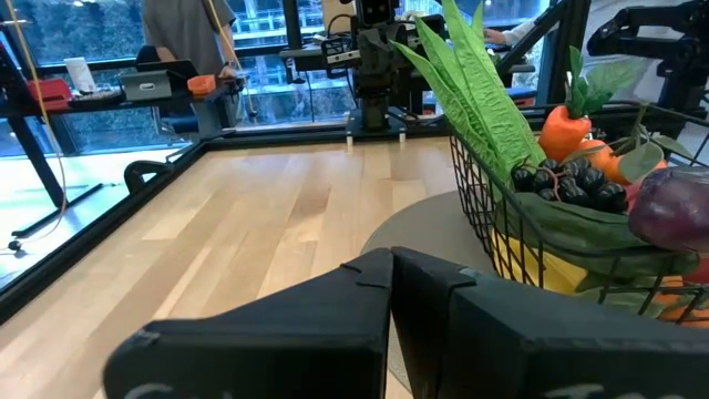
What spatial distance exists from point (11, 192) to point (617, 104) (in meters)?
3.812

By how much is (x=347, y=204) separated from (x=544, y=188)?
27.9 cm

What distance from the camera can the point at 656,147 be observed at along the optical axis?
0.308 m

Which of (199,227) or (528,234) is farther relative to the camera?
(199,227)

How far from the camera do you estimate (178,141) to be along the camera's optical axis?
126.43 inches

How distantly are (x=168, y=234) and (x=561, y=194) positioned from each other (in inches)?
17.91

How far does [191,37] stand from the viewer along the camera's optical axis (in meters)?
2.014

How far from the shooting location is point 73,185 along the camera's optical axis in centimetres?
275.8

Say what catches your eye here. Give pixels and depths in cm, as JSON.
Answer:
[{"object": "purple eggplant", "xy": [676, 211], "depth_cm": 15.9}]

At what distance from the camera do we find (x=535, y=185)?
0.294 m

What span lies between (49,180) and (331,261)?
2871mm

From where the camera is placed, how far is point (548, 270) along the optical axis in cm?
25.8

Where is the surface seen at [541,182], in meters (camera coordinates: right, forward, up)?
(0.150, 0.291, 0.017)

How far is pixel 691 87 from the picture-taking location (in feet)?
2.218

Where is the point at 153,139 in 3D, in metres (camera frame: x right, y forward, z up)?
(-1.930, 3.372, 0.609)

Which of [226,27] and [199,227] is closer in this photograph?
[199,227]

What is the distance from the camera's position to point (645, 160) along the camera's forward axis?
1.002ft

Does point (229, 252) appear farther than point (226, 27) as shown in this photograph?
No
